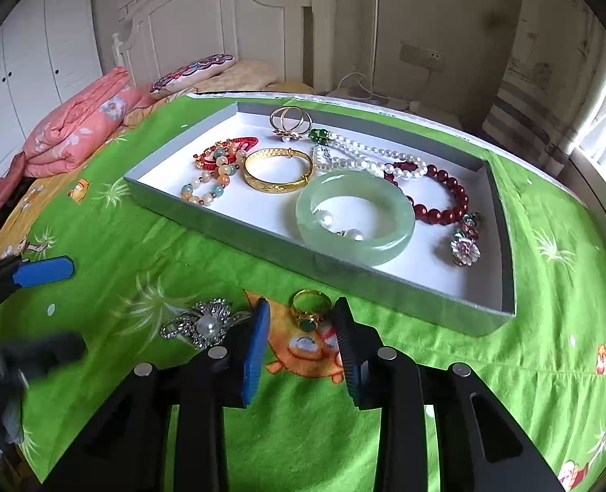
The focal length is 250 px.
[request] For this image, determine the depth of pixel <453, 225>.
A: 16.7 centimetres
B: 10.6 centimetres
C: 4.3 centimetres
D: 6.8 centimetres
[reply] A
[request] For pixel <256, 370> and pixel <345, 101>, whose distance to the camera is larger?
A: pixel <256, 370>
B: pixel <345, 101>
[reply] B
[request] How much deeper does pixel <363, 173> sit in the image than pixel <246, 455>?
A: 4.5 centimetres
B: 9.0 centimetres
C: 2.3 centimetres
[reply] B
